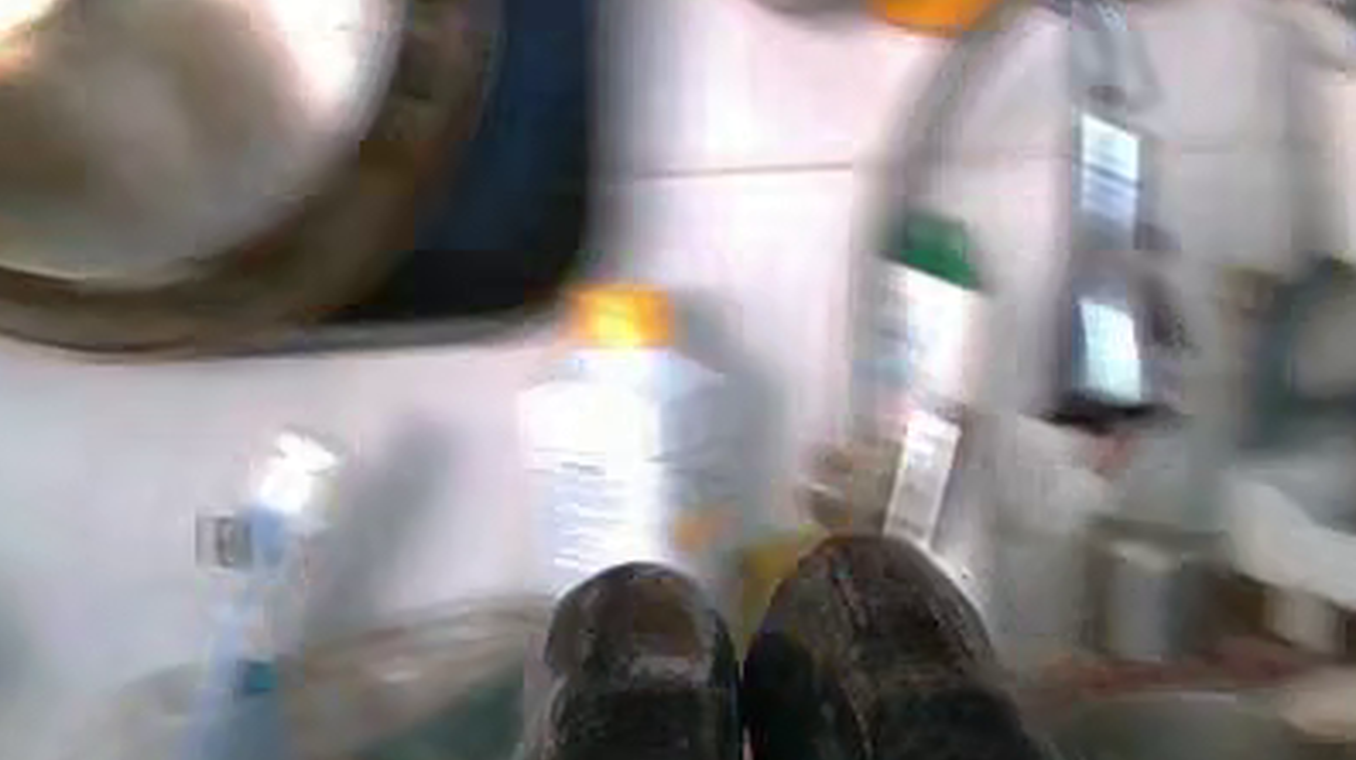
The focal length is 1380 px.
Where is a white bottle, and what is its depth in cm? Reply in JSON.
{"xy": [628, 422], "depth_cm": 57.7}
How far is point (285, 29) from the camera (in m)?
0.490
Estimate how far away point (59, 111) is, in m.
0.480
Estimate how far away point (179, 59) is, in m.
0.485
